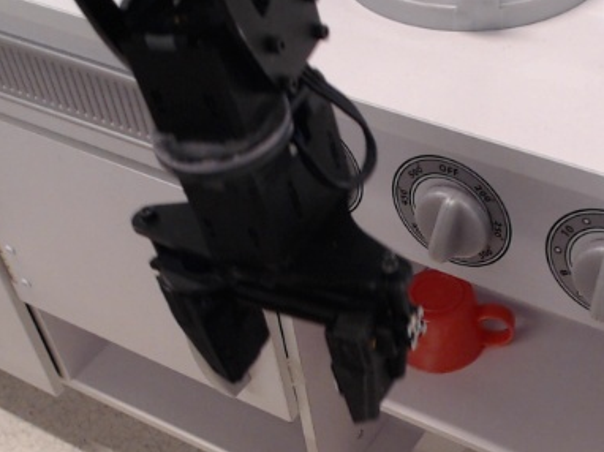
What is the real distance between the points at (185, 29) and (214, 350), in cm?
12.8
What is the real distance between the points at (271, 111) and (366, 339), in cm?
7.3
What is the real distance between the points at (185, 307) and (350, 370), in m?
0.06
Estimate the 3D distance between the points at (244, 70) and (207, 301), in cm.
9.6
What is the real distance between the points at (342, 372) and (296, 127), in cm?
7.9
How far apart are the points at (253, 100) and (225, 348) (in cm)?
11.1
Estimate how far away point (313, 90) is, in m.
0.28
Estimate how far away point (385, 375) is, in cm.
33.2
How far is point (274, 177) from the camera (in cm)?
27.4
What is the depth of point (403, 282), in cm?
28.1
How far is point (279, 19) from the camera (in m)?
0.25
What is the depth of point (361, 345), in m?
0.29
